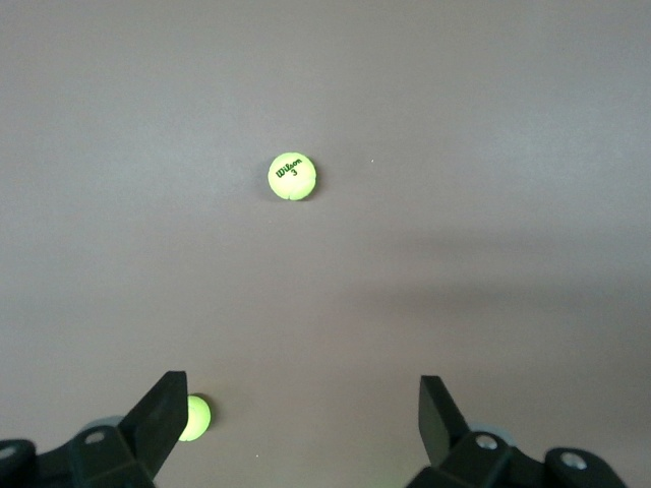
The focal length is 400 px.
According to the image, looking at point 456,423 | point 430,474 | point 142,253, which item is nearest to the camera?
point 430,474

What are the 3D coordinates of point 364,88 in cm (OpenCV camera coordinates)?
(5.4, -24.0, 59.1)

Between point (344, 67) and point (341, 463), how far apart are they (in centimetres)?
64.6

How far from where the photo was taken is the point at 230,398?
0.661 metres

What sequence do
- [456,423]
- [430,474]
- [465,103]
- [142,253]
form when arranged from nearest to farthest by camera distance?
[430,474], [456,423], [465,103], [142,253]

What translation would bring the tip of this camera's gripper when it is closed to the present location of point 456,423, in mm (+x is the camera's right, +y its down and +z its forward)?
(48, -10, -48)

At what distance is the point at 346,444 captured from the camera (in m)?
0.669

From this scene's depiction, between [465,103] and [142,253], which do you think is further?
[142,253]

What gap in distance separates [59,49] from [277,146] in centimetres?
35.9

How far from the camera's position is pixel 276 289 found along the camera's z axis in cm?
63.4

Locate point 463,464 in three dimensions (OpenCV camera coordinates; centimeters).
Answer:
(3.4, 5.5, 9.9)

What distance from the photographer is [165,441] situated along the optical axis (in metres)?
0.134

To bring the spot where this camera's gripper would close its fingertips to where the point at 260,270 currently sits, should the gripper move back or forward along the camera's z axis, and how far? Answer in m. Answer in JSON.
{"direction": "forward", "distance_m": 0.467}

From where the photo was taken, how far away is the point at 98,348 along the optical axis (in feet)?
2.142

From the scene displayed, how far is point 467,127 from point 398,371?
0.402 meters

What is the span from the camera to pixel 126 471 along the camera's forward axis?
0.304 ft

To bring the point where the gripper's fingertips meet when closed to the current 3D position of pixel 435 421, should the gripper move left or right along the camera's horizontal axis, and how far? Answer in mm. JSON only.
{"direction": "right", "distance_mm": 45}

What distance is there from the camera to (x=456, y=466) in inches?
3.91

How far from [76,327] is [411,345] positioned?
0.554 metres

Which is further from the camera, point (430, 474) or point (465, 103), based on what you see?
point (465, 103)

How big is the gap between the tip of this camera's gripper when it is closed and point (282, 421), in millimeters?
555

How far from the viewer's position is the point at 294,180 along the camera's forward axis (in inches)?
21.74

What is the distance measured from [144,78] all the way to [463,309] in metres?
0.612

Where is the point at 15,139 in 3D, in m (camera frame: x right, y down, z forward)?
(-0.488, -0.169, 0.609)

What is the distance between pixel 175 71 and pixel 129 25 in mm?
93

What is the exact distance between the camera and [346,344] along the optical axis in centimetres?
64.4
